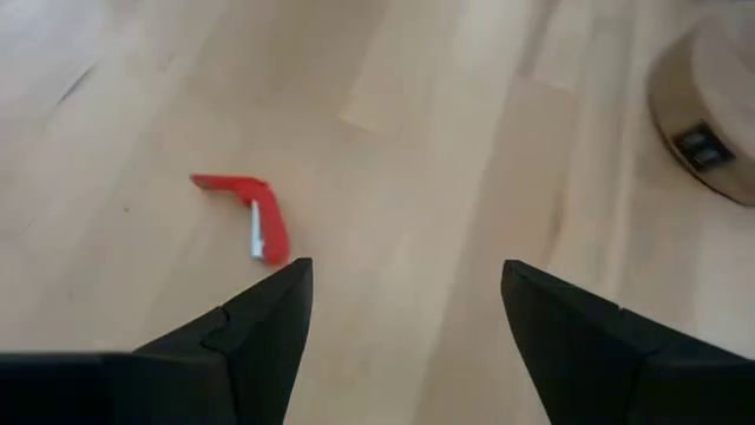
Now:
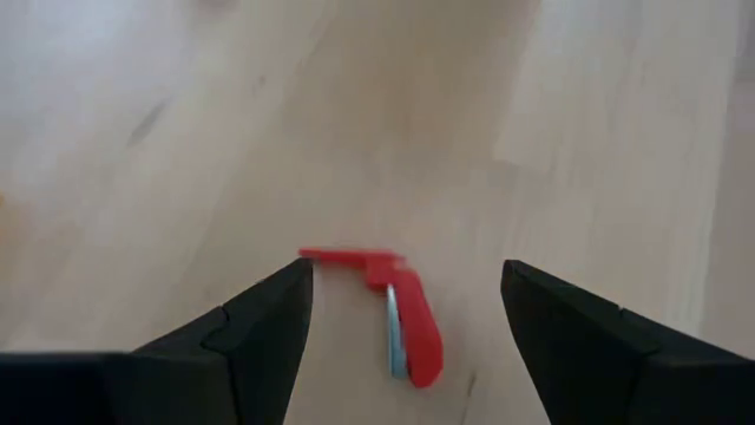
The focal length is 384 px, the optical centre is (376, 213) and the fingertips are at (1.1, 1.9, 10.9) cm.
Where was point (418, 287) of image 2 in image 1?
[273, 202]
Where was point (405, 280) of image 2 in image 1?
[264, 197]
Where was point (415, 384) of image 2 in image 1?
[268, 262]
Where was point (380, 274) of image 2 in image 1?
[246, 192]
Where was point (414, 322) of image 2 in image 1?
[270, 225]
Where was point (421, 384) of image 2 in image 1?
[272, 261]
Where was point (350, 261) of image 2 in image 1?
[225, 183]
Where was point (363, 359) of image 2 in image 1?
[235, 251]
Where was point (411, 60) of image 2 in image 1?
[286, 45]
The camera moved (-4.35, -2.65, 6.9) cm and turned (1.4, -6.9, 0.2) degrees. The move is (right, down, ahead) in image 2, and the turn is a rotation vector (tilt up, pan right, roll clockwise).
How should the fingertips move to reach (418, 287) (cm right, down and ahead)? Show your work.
Match in image 1: (273, 202)
Lens distortion: small
Corrected for the turn = (273, 202) rotated by (-1.4, 6.9, -0.2) degrees = (321, 212)
Parallax in x = 321 - 418 = -97 px
Pixels from centre = 321 - 376 = -55 px
Depth = (focal length * move right - pixels from centre * move ahead) / parallax = (384 * (-4.35) - (-55) * 6.9) / (-97) = (-1670.4 - (-379.5)) / (-97) = -1290.9 / (-97) = 13.3 cm
Right of the camera = (x - centre x) * depth / focal length = (418 - 376) * 13.3 / 384 = 1.5 cm
Down from the camera = (y - centre y) * depth / focal length = (287 - 213) * 13.3 / 384 = 2.6 cm
From the fingertips = (right, down, depth) - fingertips = (1.5, 2.6, 13.3) - (1.1, 1.9, 10.9) = (0.4, 0.7, 2.4) cm
Is that point where the fingertips would close? no
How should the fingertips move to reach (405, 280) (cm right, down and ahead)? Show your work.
Match in image 1: (264, 197)
Lens distortion: small
Corrected for the turn = (264, 197) rotated by (-1.4, 6.9, -0.2) degrees = (313, 207)
Parallax in x = 313 - 405 = -92 px
Pixels from centre = 313 - 376 = -63 px
Depth = (focal length * move right - pixels from centre * move ahead) / parallax = (384 * (-4.35) - (-63) * 6.9) / (-92) = (-1670.4 - (-434.7)) / (-92) = -1235.7 / (-92) = 13.4 cm
Right of the camera = (x - centre x) * depth / focal length = (405 - 376) * 13.4 / 384 = 1.0 cm
Down from the camera = (y - centre y) * depth / focal length = (280 - 213) * 13.4 / 384 = 2.3 cm
From the fingertips = (right, down, depth) - fingertips = (1.0, 2.3, 13.4) - (1.1, 1.9, 10.9) = (-0.1, 0.4, 2.5) cm
Is that point where the fingertips would close? no
